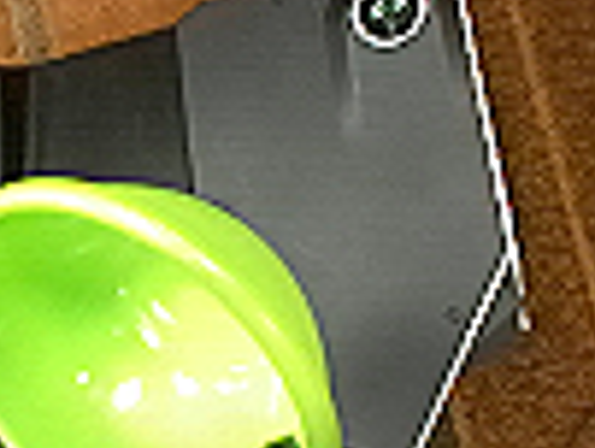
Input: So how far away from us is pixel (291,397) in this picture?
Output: Approx. 10.7 cm
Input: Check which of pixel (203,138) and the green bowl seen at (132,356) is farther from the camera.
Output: Pixel (203,138)
